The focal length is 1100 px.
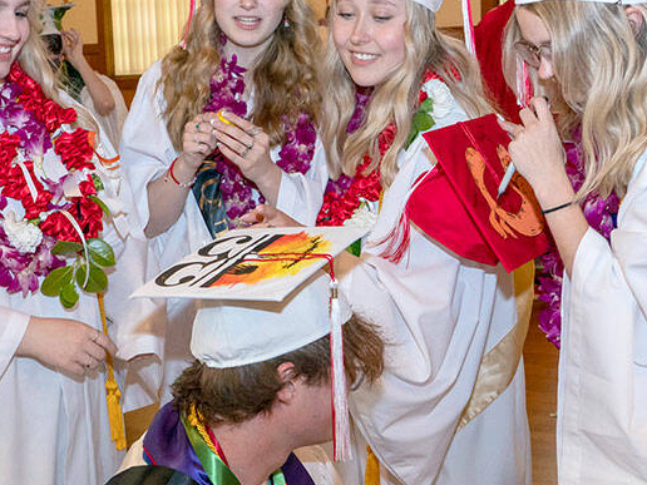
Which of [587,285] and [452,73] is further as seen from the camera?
[452,73]

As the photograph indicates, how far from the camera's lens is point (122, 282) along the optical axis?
2.47m

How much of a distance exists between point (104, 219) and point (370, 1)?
0.75m

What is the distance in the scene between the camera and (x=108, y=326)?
96.5 inches

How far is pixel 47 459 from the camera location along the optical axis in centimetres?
215

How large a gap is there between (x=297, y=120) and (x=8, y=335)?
943 millimetres

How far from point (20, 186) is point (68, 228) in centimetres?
13

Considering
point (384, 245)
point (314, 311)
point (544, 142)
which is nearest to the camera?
point (314, 311)

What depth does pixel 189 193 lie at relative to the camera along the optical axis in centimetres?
277

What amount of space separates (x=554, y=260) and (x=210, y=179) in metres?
0.89

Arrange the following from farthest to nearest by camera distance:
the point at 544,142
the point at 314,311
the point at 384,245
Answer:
1. the point at 384,245
2. the point at 544,142
3. the point at 314,311

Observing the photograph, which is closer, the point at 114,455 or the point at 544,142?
the point at 544,142

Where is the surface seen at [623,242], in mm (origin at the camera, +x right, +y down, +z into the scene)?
(450, -2, 1688)

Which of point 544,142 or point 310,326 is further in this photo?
point 544,142

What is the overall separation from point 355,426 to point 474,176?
23.9 inches

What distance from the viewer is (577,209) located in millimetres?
1789

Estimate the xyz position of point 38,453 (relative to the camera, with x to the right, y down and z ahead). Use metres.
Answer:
(-0.56, 0.41, 2.14)

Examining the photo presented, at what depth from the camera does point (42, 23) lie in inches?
91.7

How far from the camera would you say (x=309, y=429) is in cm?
159

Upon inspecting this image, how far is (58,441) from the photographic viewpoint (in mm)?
2181

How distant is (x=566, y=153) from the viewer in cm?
221

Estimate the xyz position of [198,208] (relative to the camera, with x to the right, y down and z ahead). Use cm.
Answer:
(-32, -9, 278)

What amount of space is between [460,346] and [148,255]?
92cm
